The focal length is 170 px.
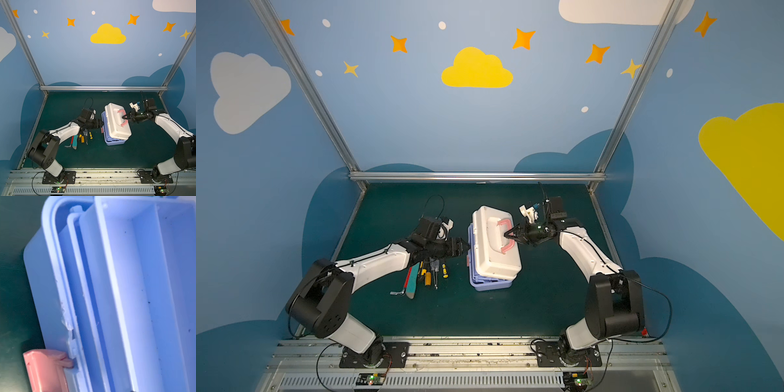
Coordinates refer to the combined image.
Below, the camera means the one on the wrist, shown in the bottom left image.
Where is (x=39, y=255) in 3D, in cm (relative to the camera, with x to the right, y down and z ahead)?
(-4.5, -2.7, 11.9)

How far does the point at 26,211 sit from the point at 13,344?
0.424 feet

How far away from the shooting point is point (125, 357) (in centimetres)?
11.1

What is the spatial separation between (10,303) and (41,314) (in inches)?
1.34

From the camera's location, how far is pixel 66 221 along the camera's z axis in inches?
4.69

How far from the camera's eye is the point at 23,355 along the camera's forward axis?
0.492 feet

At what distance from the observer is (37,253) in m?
0.122

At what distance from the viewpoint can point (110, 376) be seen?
0.120 m

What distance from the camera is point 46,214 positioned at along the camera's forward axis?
0.103m

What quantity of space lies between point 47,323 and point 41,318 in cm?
1.3

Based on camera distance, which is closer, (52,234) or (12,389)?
(52,234)

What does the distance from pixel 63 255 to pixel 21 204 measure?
94 mm

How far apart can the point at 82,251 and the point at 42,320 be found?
0.068m

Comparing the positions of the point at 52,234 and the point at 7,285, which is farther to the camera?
the point at 7,285

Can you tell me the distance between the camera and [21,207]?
0.161 m

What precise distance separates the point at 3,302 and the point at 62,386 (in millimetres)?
86

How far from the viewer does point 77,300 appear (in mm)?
117

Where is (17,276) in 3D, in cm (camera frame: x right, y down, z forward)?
(-8.1, -1.6, 15.2)

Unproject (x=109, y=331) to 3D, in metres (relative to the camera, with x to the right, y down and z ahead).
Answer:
(0.006, 0.024, 0.116)

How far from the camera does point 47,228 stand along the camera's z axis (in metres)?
0.103

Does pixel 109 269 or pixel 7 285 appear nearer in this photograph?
pixel 109 269
